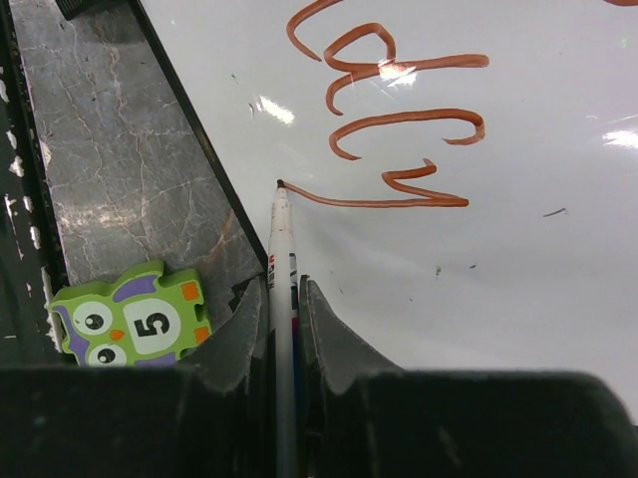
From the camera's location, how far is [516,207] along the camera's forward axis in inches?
5.98

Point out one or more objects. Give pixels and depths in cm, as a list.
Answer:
- slim white marker [280, 239]: 15.4 cm

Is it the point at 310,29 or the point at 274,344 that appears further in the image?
the point at 310,29

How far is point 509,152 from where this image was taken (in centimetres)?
14.4

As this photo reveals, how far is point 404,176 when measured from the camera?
0.529 ft

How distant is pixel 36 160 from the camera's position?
189 millimetres

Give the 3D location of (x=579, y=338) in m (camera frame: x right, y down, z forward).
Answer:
(0.098, 0.037, 0.168)

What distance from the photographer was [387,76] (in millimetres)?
145

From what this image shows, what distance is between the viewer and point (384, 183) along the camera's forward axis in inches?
6.50

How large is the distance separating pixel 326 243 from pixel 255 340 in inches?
4.09

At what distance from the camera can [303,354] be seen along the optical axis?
0.084 m

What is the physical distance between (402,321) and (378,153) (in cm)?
7.8

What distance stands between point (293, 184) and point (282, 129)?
23 mm

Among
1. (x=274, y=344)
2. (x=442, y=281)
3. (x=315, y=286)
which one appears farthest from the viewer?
(x=442, y=281)

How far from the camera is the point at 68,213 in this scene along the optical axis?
19.9 centimetres

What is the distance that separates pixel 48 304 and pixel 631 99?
0.248 metres

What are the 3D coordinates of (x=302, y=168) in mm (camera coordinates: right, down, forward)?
(-7, -28, 175)

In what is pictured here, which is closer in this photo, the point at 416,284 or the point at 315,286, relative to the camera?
the point at 315,286
